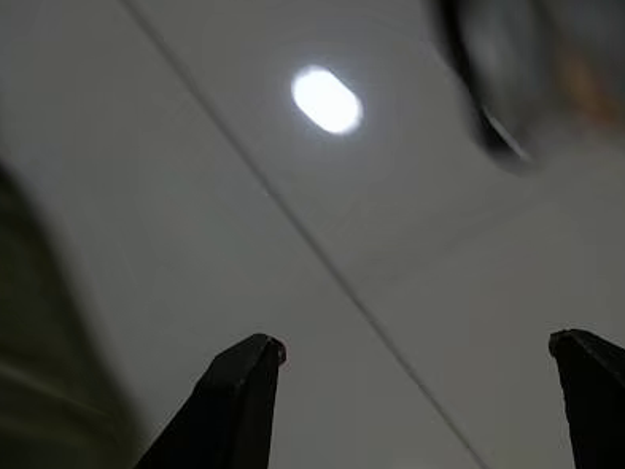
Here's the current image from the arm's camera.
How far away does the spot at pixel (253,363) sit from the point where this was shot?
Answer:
9.3 cm.
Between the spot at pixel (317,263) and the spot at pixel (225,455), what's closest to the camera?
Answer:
The spot at pixel (225,455).
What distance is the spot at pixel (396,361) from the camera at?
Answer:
68.9 cm.
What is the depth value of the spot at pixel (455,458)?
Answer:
73.2 cm.
